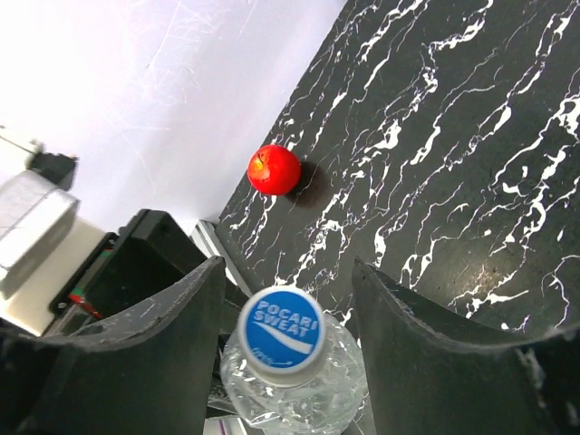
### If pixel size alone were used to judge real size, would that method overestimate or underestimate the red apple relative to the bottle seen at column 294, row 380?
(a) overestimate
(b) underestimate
b

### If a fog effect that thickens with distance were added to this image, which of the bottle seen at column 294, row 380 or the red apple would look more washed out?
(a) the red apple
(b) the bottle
a

